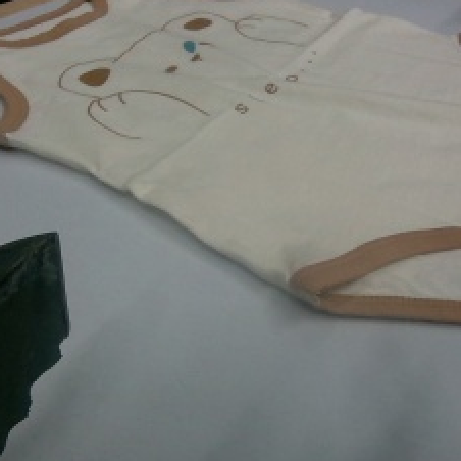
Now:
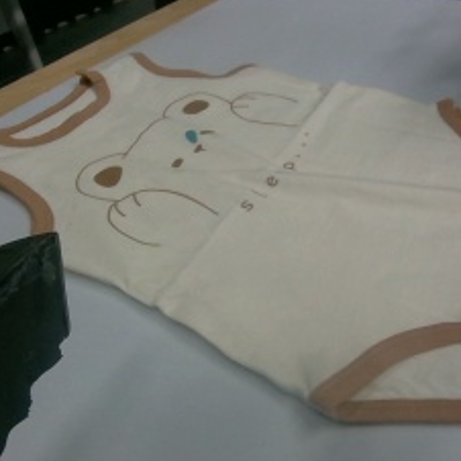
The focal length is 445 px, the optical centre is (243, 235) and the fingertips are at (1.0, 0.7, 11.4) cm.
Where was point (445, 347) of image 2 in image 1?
[453, 250]
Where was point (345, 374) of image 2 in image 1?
[334, 267]
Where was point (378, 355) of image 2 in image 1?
[374, 252]
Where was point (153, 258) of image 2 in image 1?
[132, 148]
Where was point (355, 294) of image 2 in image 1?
[354, 194]
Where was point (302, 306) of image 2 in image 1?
[292, 201]
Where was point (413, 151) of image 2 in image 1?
[429, 74]
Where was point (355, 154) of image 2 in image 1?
[366, 72]
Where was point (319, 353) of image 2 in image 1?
[306, 245]
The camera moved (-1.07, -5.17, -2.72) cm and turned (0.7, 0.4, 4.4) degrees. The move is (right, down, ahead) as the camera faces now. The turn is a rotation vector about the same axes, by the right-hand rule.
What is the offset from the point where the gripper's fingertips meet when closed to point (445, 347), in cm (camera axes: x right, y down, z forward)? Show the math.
Same point in image 1: (453, 250)
Lens distortion: small
Corrected for the turn = (453, 250) rotated by (-0.7, -0.4, -4.4) degrees = (450, 239)
Shift in y = 239 - 347 = -108 px
Pixels from centre = 239 - 235 = 4 px
Depth = (focal length * move down - pixels from centre * move ahead) / shift = (445 * (-5.17) - 4 * (-2.72)) / (-108) = (-2300.65 - (-10.88)) / (-108) = -2289.77 / (-108) = 21.2 cm
Right of the camera = (x - centre x) * depth / focal length = (445 - 243) * 21.2 / 445 = 9.6 cm
Down from the camera = (y - centre y) * depth / focal length = (347 - 235) * 21.2 / 445 = 5.3 cm
From the fingertips = (right, down, depth) - fingertips = (9.6, 5.3, 21.2) - (1.0, 0.7, 11.4) = (8.6, 4.6, 9.8) cm
Between the fingers? no
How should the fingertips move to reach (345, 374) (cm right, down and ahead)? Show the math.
Same point in image 1: (334, 267)
Lens distortion: small
Corrected for the turn = (334, 267) rotated by (-0.7, -0.4, -4.4) degrees = (333, 265)
Shift in y = 265 - 374 = -109 px
Pixels from centre = 265 - 235 = 30 px
Depth = (focal length * move down - pixels from centre * move ahead) / shift = (445 * (-5.17) - 30 * (-2.72)) / (-109) = (-2300.65 - (-81.6)) / (-109) = -2219.05 / (-109) = 20.4 cm
Right of the camera = (x - centre x) * depth / focal length = (345 - 243) * 20.4 / 445 = 4.7 cm
Down from the camera = (y - centre y) * depth / focal length = (374 - 235) * 20.4 / 445 = 6.4 cm
From the fingertips = (right, down, depth) - fingertips = (4.7, 6.4, 20.4) - (1.0, 0.7, 11.4) = (3.7, 5.7, 9.0) cm
Between the fingers? no
